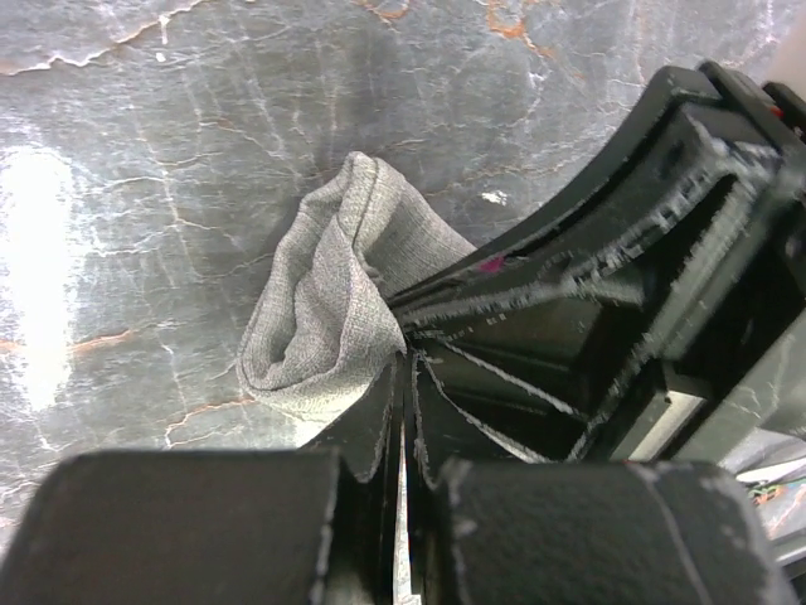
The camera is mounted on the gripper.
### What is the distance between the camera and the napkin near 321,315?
The camera is 15.4 cm from the napkin near 321,315.

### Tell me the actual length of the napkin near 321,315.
About 8.4 cm.

